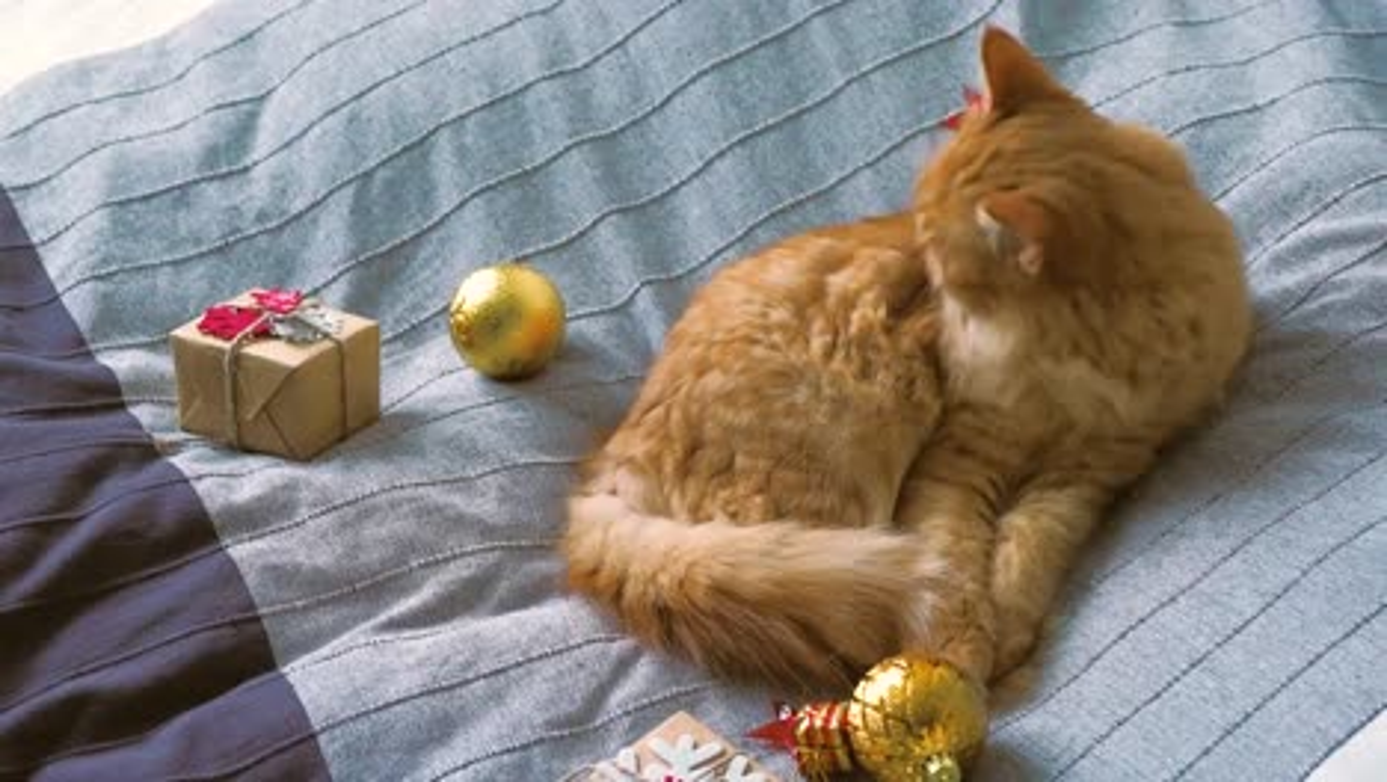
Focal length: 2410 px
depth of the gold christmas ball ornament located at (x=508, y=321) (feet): 4.2
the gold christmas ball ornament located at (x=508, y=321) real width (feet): 0.2
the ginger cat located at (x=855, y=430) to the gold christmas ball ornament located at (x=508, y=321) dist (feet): 0.7
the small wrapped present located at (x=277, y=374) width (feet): 0.3
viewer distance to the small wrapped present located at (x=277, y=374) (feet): 4.0
